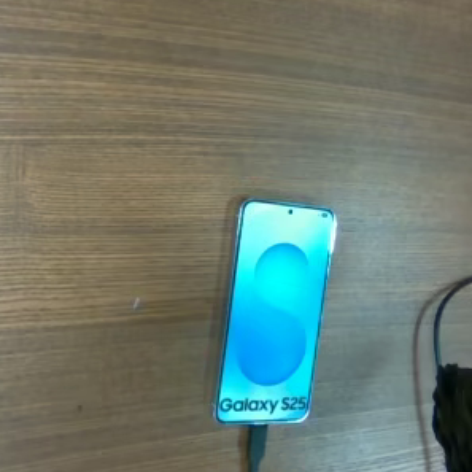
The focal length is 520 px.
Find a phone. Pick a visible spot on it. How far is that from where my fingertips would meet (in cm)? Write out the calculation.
Where the fingertips would meet: pixel (199, 392), depth ≈ 9.5 cm
Phone: pixel (286, 231), depth ≈ 33.6 cm
Forward = object depth − fingertip depth = 33.6 − 9.5 = 24.1 cm
Right of the fingertips ≈ 5.4 cm
Down from the fingertips ≈ -2.0 cm
Straight-line distance = √(forward² + right² + down²) = √(24.1² + 5.4² + (-2.0)²) = 24.8 cm
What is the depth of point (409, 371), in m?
0.392
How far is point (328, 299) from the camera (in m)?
0.362
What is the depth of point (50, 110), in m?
0.288
